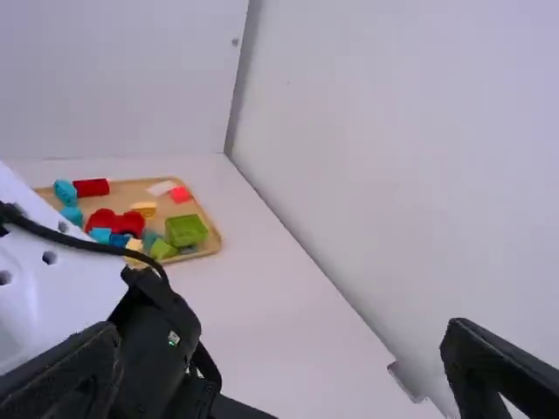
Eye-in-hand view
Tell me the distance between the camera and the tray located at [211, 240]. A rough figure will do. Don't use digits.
Twenty-seven inches.

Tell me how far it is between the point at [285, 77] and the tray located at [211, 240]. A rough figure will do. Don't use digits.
Sixteen inches.

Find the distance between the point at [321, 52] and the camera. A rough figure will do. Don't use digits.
Twenty-six inches.

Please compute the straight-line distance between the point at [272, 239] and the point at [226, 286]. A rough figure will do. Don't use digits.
Seven inches.

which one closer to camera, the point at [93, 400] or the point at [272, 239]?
The point at [93, 400].

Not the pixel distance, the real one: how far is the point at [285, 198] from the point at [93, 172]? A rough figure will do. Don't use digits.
Eighteen inches.

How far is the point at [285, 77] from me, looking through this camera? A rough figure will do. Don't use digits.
Thirty-one inches.

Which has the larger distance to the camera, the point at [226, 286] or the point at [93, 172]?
The point at [93, 172].

